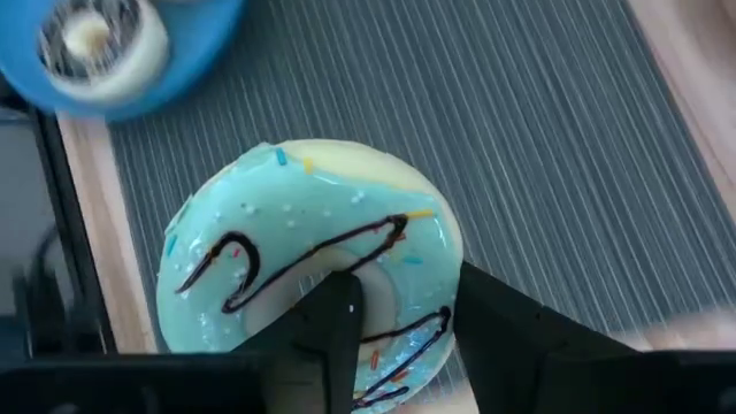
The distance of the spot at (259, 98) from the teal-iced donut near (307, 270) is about 19.7 cm.
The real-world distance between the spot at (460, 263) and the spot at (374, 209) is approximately 2.8 cm.
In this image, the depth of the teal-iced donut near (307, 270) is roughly 8.8 cm.
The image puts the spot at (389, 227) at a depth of 8.6 cm.
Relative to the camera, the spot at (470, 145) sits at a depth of 22.9 cm.
